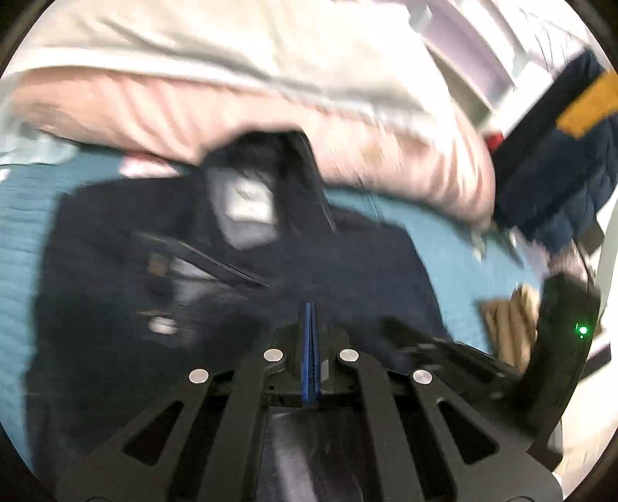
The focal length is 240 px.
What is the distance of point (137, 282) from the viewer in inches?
6.30

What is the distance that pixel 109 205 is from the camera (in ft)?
0.576

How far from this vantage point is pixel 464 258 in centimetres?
48.6

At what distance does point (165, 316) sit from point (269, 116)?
0.762ft

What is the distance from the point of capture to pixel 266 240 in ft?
0.832

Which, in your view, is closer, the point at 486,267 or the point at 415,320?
the point at 415,320

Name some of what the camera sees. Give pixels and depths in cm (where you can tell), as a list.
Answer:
- teal bedspread (23, 216)
- pink pillow (193, 112): 20.7 cm
- dark denim jacket (348, 263): 28.2 cm
- tan garment (502, 321): 30.3 cm

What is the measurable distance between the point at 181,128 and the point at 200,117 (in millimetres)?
24

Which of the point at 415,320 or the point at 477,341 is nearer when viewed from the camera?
the point at 415,320

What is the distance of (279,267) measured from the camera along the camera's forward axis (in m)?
0.236

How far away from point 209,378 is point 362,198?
0.382 metres

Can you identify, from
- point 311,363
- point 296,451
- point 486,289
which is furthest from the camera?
point 486,289

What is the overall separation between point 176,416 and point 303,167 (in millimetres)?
257

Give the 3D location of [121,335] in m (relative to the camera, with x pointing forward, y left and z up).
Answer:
(0.130, 0.142, -0.065)

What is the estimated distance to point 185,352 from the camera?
0.149m

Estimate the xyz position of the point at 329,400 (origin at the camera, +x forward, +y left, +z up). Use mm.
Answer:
(67, -7, -49)

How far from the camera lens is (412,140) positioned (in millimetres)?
280

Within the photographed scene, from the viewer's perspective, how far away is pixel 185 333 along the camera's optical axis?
158 mm
